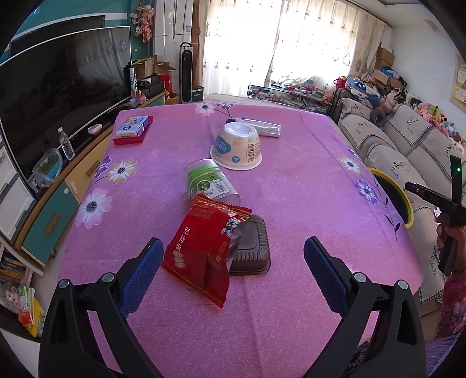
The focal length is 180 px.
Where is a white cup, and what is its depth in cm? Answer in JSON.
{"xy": [235, 150], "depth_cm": 27.4}
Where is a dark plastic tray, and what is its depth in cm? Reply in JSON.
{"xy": [251, 260], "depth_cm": 16.1}
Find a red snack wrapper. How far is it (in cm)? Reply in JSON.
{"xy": [194, 256], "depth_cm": 13.8}
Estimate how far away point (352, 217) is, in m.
0.242
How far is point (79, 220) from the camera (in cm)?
18.9
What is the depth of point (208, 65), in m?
2.245
